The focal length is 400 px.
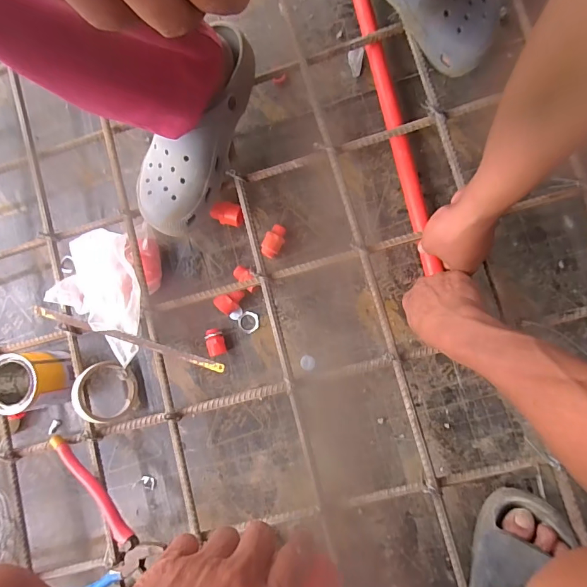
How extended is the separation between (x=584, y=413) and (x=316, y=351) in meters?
0.362

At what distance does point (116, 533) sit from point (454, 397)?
49.8cm

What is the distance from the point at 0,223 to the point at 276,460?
62.9cm

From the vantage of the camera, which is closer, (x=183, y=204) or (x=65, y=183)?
(x=183, y=204)

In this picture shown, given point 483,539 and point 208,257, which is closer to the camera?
point 483,539

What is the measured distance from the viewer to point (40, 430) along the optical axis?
0.669 m

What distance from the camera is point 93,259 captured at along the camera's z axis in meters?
0.578

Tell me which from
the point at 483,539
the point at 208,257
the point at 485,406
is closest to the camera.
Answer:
the point at 483,539

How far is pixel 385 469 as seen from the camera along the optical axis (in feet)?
1.870

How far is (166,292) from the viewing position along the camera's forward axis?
639mm

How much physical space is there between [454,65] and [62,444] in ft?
2.488

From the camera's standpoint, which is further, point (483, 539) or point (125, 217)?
point (125, 217)

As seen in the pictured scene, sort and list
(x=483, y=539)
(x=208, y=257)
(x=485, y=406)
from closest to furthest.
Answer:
(x=483, y=539) < (x=485, y=406) < (x=208, y=257)

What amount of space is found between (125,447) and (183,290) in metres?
0.268

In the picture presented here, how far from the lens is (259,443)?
1.988 feet

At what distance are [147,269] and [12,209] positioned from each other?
1.046ft

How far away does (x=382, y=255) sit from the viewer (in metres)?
0.595

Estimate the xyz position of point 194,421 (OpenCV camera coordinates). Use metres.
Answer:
(-0.154, 0.200, 0.623)

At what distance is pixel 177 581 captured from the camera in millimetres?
216

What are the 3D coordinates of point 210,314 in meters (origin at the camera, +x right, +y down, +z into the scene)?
(-0.130, 0.033, 0.628)

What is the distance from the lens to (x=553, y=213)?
0.564 m

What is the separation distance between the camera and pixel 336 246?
0.600m

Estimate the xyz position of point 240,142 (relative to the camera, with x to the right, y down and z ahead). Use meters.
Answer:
(-0.086, -0.243, 0.644)
